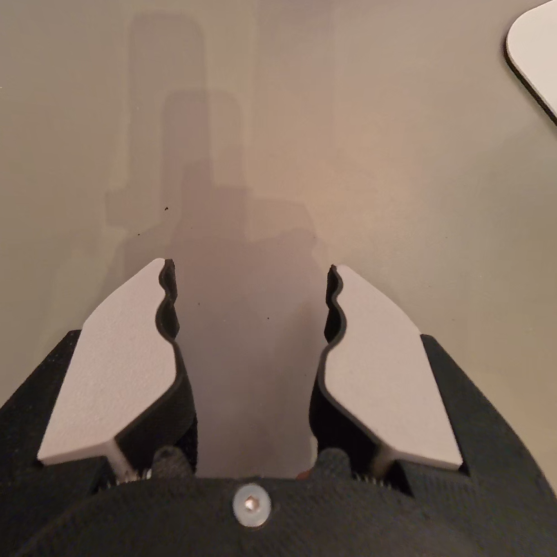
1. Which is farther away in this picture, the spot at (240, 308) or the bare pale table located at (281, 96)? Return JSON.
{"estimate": "bare pale table located at (281, 96)"}
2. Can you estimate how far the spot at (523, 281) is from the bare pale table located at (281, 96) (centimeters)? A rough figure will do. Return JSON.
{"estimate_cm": 17}
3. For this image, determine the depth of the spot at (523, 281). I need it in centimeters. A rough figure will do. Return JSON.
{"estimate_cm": 18}
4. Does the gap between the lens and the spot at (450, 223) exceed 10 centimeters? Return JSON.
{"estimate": true}
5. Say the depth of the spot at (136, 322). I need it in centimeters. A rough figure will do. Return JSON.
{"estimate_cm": 9}
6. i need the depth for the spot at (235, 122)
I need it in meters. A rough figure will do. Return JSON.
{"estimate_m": 0.20}
